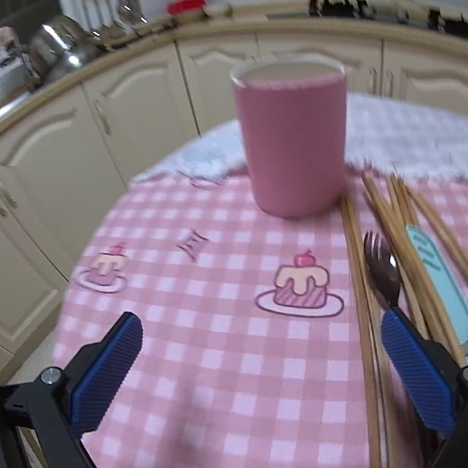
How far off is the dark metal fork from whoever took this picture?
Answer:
18 cm
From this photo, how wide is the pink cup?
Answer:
7 cm
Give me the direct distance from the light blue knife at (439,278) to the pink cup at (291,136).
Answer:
14 cm
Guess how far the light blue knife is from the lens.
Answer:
16 cm
